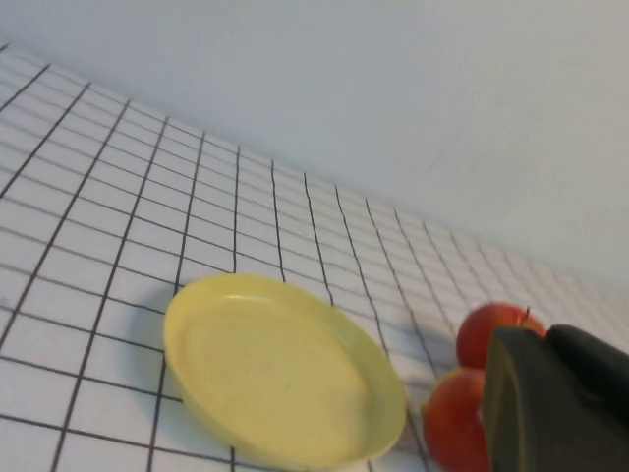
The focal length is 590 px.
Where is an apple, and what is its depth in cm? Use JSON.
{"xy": [494, 315], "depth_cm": 50.5}
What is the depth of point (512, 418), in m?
0.093
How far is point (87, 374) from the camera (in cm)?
35.7
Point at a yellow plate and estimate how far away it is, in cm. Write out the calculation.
Position in the image: (276, 371)
Endpoints: (167, 311), (395, 440)
Size in the image = sqrt((395 - 167)^2 + (440 - 311)^2) = 262 px
Physical size: about 17.6 cm
Depth = focal length * physical size / size in the image = 590 * 17.6 / 262 = 39.6 cm
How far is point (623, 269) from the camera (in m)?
0.946
